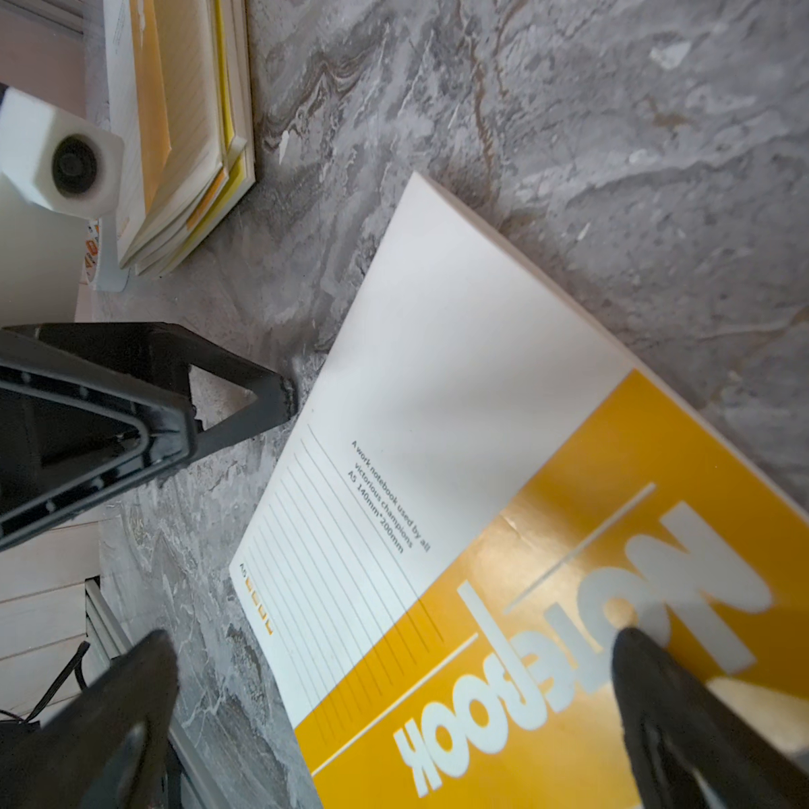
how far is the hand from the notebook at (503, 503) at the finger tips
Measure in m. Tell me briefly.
Around 0.045 m to the notebook at (503, 503).
